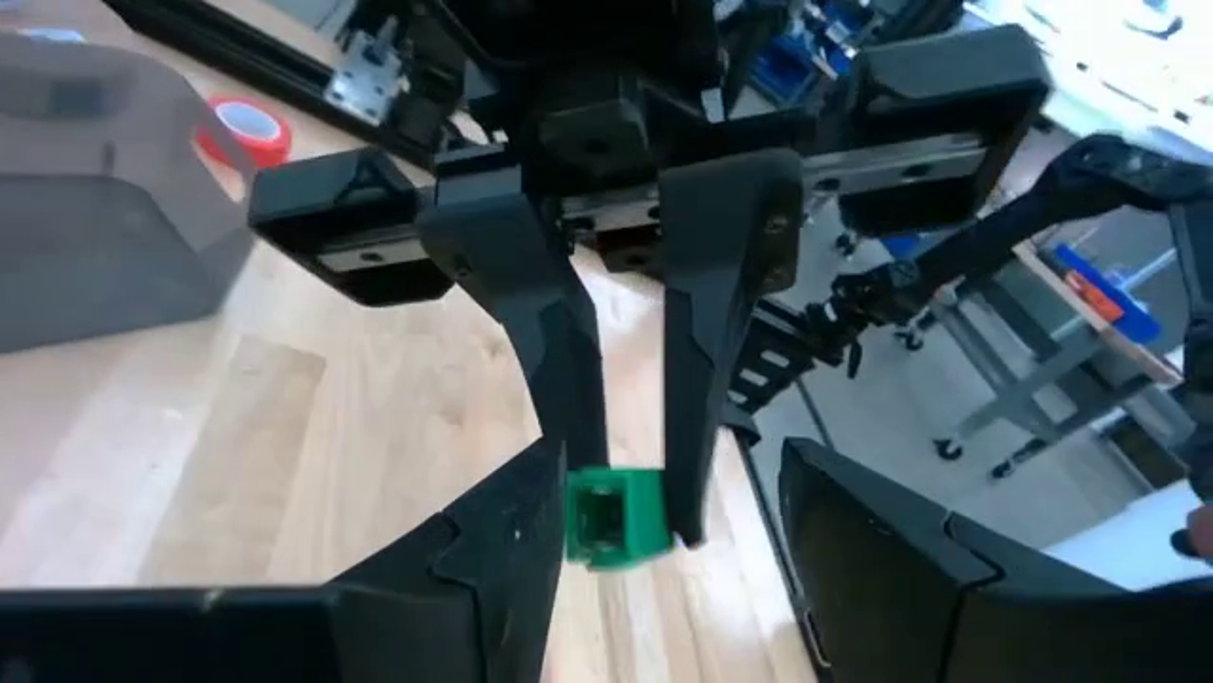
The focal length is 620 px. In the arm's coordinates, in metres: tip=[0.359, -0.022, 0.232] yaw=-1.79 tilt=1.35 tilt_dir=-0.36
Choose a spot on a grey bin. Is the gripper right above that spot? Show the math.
Grey bin: at (124, 228)
Spot straight below the gripper: (635, 489)
Error right in the picture ≈ -0.218 m
Error up in the picture ≈ 0.257 m
Picture right, in the arm's axes = (cos(yaw), sin(yaw)) = (cos(-1.79), sin(-1.79)) = (-0.217, -0.976)
Picture up, in the arm's axes = (-sin(yaw), cos(yaw)) = (0.976, -0.217)
Move = error right * picture right + error up * picture up = -0.218 * (-0.217, -0.976) + 0.257 * (0.976, -0.217) = (0.298, 0.157) m
Target = tip + move = (0.359, -0.022) + (0.298, 0.157) = (0.657, 0.135) m
Length of the move = sqrt(0.298^2 + 0.157^2) = 0.337 m
Lined up (within 0.02 m)? 0.337 >= 0.02, so no
